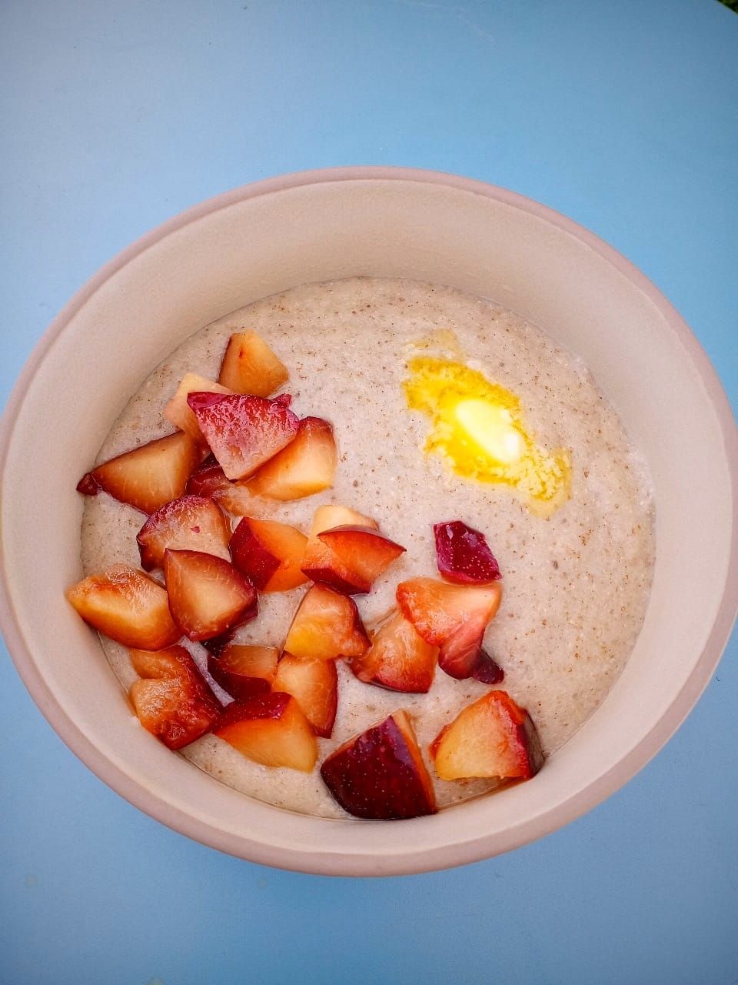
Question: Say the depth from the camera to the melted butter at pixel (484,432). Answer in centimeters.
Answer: It's 28.1 centimeters away.

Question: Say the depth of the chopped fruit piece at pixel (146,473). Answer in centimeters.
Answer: It's 27.7 centimeters away.

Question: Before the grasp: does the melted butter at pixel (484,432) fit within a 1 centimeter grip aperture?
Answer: No

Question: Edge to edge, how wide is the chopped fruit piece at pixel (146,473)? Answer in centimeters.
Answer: My estimate is 1.3 centimeters.

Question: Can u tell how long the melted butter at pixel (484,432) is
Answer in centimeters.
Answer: It measures roughly 4.4 centimeters.

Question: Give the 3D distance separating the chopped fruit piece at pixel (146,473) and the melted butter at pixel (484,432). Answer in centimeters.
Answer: Best guess: 7.2 centimeters.

